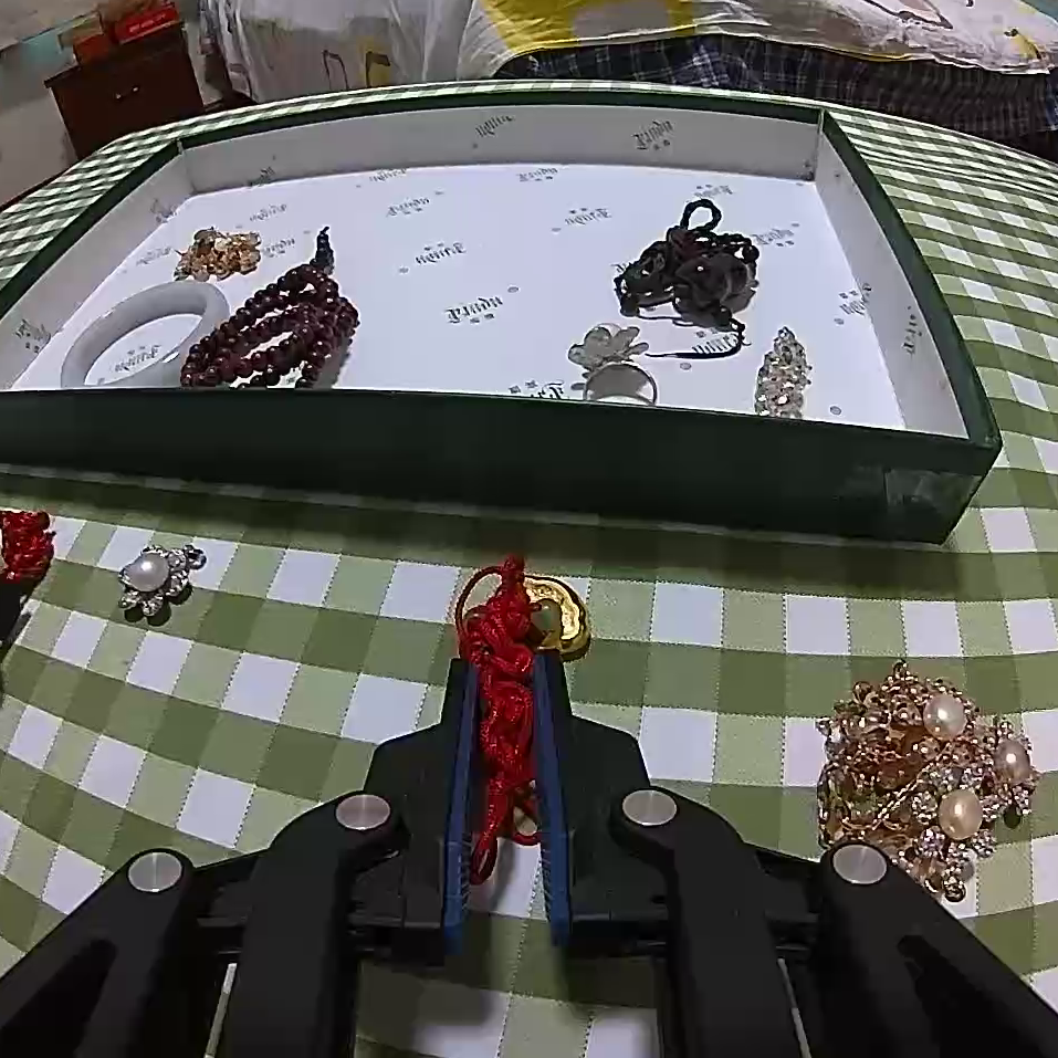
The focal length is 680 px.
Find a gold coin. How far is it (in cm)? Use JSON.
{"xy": [562, 616], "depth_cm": 13.6}
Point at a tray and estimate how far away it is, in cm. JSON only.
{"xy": [482, 216], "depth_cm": 25.1}
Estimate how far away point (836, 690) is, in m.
0.122
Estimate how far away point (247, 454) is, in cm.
16.0
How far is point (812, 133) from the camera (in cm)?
24.2
